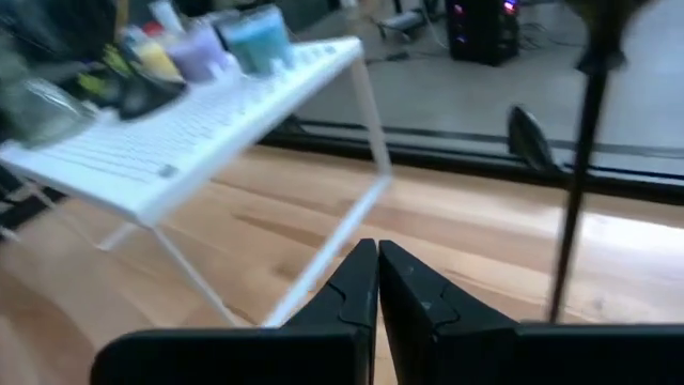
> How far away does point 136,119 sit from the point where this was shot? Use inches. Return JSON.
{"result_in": 12.3}
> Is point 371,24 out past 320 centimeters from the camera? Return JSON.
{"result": true}
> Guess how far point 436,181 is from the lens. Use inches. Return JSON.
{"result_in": 14.9}
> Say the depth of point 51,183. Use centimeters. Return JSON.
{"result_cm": 26.8}
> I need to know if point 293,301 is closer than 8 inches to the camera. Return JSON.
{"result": false}
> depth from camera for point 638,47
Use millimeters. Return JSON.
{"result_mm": 2173}
